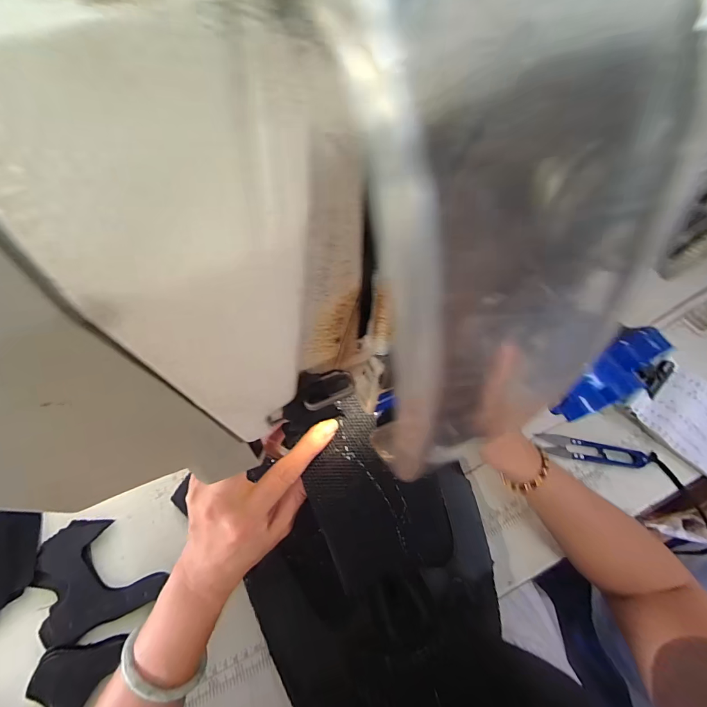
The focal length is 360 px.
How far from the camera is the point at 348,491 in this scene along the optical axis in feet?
1.053

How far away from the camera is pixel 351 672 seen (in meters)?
0.286

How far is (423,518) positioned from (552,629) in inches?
16.20

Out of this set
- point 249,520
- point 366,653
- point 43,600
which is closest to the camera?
point 249,520

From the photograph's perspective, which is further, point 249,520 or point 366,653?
point 366,653

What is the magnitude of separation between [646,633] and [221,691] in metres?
0.375

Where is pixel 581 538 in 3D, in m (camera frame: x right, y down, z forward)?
(0.207, 0.168, 0.329)

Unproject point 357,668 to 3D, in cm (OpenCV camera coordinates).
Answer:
(0.3, 24.9, 28.7)

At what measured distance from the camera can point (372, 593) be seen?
0.307 m

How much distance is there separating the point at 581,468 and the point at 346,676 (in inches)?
13.07

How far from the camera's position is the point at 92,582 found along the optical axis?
37.4 centimetres

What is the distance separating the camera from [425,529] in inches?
12.88

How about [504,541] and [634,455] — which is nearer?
[504,541]

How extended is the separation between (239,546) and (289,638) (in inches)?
5.27

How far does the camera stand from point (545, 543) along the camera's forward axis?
15.15 inches

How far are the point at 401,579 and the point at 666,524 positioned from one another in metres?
0.334

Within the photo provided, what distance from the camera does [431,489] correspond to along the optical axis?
1.110 feet

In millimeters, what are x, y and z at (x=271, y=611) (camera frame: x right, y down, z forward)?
(-70, 220, 310)

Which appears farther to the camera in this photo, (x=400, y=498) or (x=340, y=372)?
(x=400, y=498)

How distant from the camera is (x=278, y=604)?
310mm

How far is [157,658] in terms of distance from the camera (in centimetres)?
25.4

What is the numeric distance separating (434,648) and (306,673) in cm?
10.5

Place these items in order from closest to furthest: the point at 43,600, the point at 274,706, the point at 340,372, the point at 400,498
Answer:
the point at 340,372
the point at 400,498
the point at 274,706
the point at 43,600
